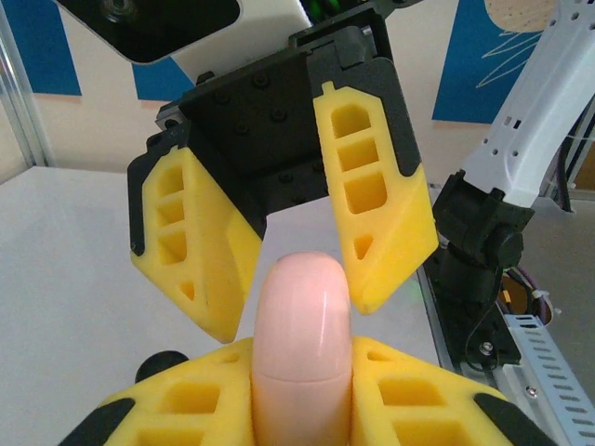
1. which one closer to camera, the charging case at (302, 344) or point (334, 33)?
the charging case at (302, 344)
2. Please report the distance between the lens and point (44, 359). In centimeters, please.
approximately 35.2 centimeters
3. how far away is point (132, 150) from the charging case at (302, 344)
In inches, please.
approximately 30.0 inches
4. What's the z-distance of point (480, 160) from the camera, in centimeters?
approximately 35.9 centimeters
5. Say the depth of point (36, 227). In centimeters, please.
approximately 53.7 centimeters
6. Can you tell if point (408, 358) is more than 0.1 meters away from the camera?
no
